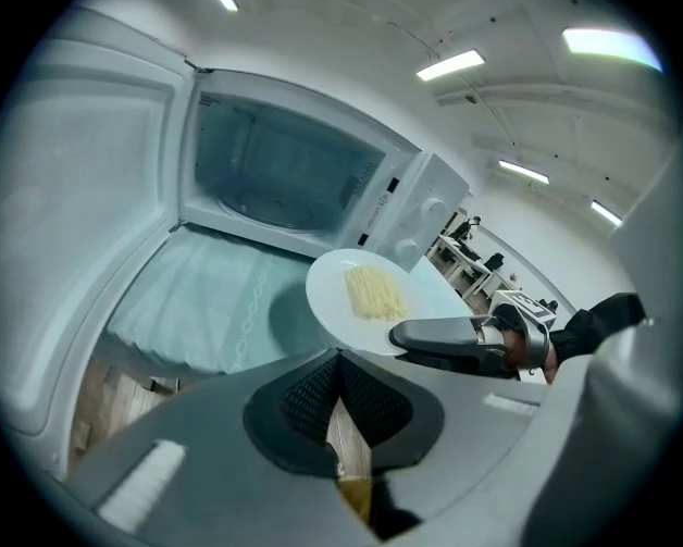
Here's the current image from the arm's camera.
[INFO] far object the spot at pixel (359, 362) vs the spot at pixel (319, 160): The spot at pixel (319, 160).
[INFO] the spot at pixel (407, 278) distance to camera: 22.4 cm.
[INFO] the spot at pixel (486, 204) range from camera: 378.1 cm.
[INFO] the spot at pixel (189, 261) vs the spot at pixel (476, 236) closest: The spot at pixel (189, 261).
